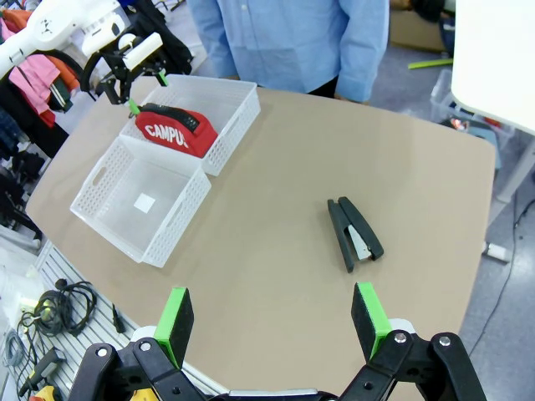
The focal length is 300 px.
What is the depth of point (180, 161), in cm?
58.5
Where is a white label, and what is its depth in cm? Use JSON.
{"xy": [144, 204], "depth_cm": 63.4}
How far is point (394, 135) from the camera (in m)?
0.543
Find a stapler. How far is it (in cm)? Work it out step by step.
Pixel: (349, 225)
Edge pixels: (337, 236), (369, 226)
Size in pixels = √((369 − 337)² + (236 − 226)²) = 34 px
True size ≈ 5.3 cm
Depth = focal length × true size ÷ size in pixels = 300 × 5.3 ÷ 34 = 46.8 cm
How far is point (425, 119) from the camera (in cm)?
160.2
